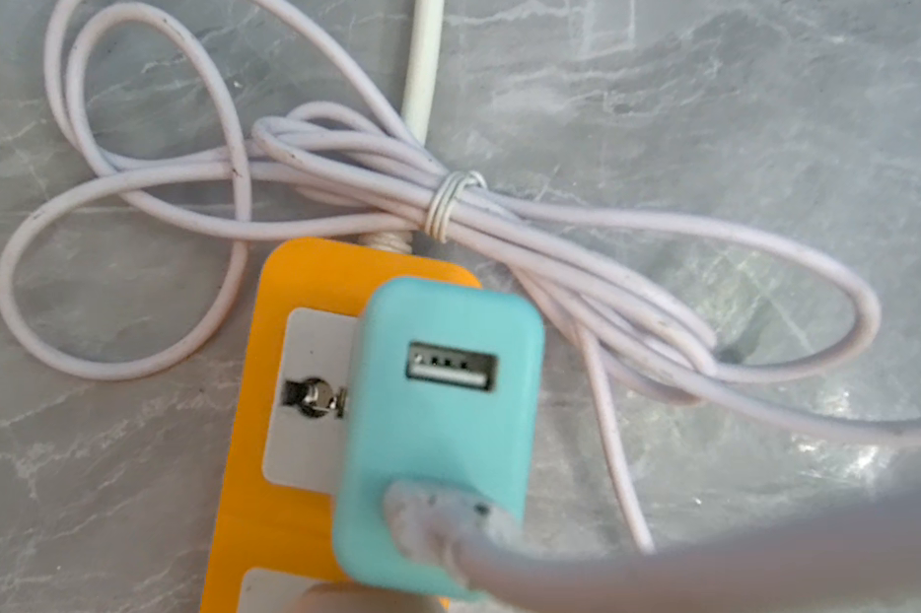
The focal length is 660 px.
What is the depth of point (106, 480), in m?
0.168
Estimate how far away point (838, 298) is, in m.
0.170
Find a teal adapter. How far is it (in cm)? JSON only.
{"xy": [448, 352], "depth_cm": 9.7}
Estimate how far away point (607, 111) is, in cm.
17.5
